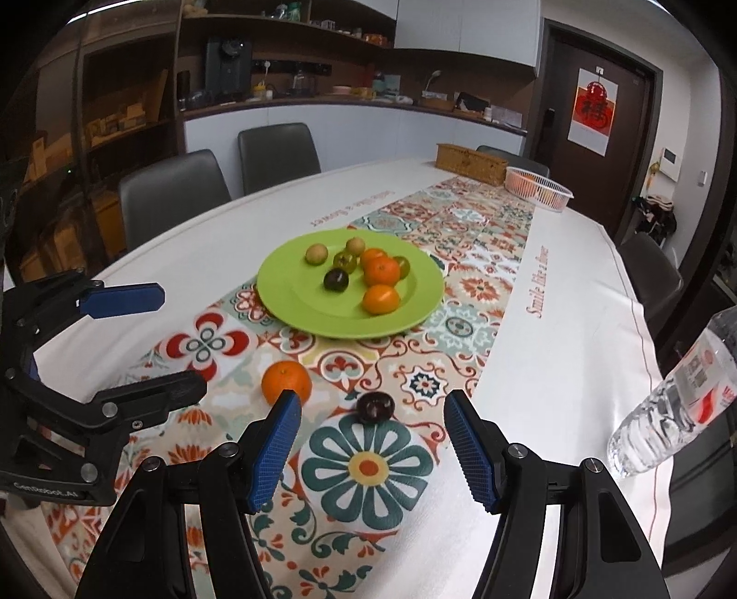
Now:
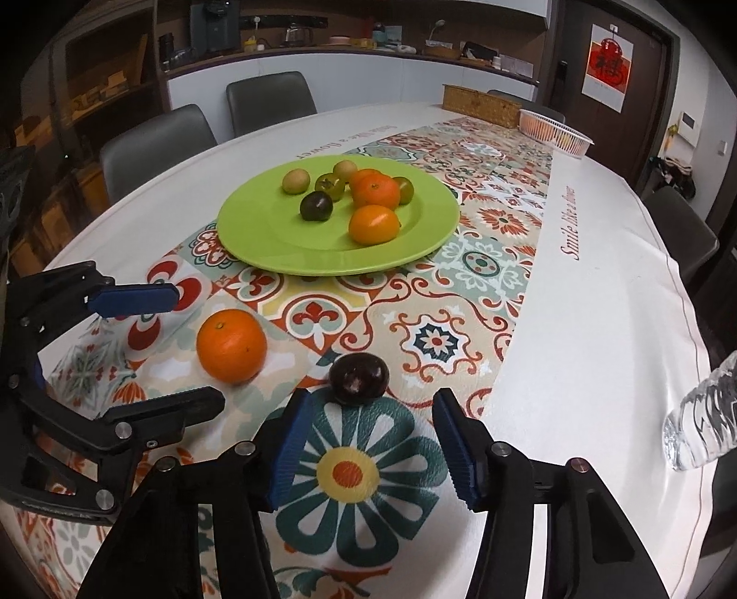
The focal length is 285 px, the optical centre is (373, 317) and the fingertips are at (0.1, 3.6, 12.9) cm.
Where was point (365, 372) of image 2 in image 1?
[380, 403]
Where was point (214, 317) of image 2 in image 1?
[276, 365]
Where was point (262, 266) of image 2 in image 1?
[299, 327]
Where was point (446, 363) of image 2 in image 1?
[431, 399]
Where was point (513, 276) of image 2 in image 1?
[483, 335]
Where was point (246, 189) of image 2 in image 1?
[276, 257]
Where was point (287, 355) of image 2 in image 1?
[323, 392]
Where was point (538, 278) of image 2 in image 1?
[503, 336]
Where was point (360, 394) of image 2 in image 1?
[376, 417]
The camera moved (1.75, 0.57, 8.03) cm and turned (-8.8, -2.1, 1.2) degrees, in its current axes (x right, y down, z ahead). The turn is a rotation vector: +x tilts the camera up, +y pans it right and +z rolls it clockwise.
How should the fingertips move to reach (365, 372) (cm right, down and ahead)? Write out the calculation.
Match in image 1: (380, 403)
Lens distortion: small
With the camera's turn undone = (380, 403) rotated by (8.8, 2.1, -1.2) degrees = (391, 357)
Parallax in x = 391 - 365 = 26 px
Pixels from centre = 391 - 373 = 18 px
Depth = (focal length * move right - pixels from centre * move ahead) / parallax = (285 * 1.75 - 18 * 8.03) / 26 = (498.75 - 144.54) / 26 = 354.21 / 26 = 13.6 cm
Right of the camera = (x - centre x) * depth / focal length = (365 - 373) * 13.6 / 285 = -0.4 cm
Down from the camera = (y - centre y) * depth / focal length = (372 - 317) * 13.6 / 285 = 2.6 cm
From the fingertips = (right, down, depth) - fingertips = (-0.4, 2.6, 13.6) - (0.1, 3.6, 12.9) = (-0.5, -1.0, 0.7) cm
Between the fingers? maybe
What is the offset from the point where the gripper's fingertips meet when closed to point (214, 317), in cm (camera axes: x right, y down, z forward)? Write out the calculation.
Match in image 1: (276, 365)
Lens distortion: too large to triangulate
Depth ~ 13.2 cm
Right of the camera ~ -8.3 cm
Down from the camera ~ 0.0 cm
From the fingertips = (right, down, depth) - fingertips = (-8.3, 0.0, 13.2) - (0.1, 3.6, 12.9) = (-8.4, -3.6, 0.3) cm
Between the fingers? no
